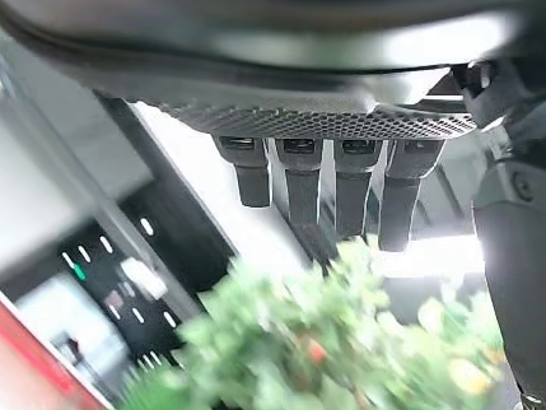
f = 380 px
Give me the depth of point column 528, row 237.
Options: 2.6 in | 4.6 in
2.6 in
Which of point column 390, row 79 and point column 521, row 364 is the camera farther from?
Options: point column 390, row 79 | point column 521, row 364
point column 521, row 364
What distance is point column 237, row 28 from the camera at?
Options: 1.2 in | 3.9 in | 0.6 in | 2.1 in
2.1 in
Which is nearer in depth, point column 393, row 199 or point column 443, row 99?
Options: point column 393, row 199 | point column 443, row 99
point column 443, row 99
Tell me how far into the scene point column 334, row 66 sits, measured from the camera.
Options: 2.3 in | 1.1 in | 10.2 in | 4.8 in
2.3 in
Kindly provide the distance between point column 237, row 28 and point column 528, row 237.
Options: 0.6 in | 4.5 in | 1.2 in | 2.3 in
2.3 in
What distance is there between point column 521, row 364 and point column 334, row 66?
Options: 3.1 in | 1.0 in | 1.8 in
3.1 in
